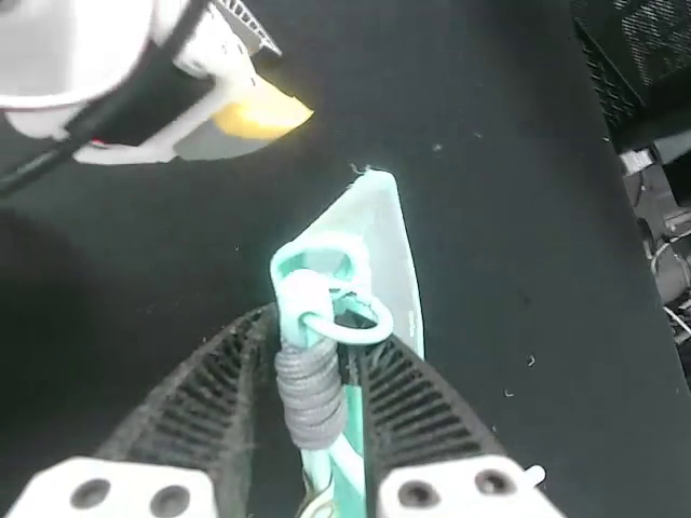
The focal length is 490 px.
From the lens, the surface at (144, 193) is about 0.307 m away.
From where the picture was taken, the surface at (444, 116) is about 0.400 m away.
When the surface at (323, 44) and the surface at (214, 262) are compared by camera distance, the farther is the surface at (323, 44).
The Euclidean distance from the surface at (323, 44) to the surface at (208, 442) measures 0.342 m.
